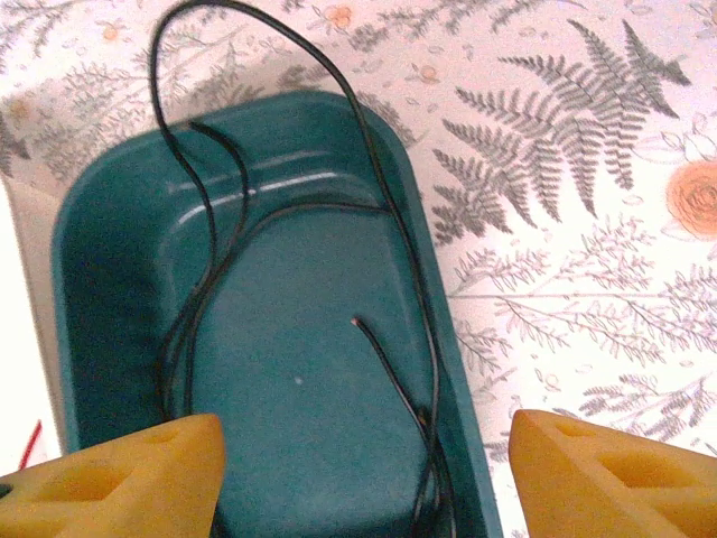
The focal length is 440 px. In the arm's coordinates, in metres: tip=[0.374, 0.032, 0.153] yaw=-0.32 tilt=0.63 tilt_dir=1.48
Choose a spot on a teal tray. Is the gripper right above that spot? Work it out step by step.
Teal tray: pixel (112, 280)
Going straight down, the gripper lands at: (408, 382)
Offset right in the picture ~ -0.140 m
Offset up in the picture ~ 0.051 m
Picture right, in the arm's axes = (cos(yaw), sin(yaw)) = (cos(-0.32), sin(-0.32)) = (0.949, -0.315)
Picture up, in the arm's axes = (-sin(yaw), cos(yaw)) = (0.315, 0.949)
Move = offset right * picture right + offset up * picture up = -0.140 * (0.949, -0.315) + 0.051 * (0.315, 0.949) = (-0.117, 0.092) m
New position = tip + move = (0.374, 0.032) + (-0.117, 0.092) = (0.257, 0.124) m
Distance to move = sqrt((-0.117)**2 + 0.092**2) = 0.149 m
Lined up (within 0.02 m)? 0.149 >= 0.02, so no
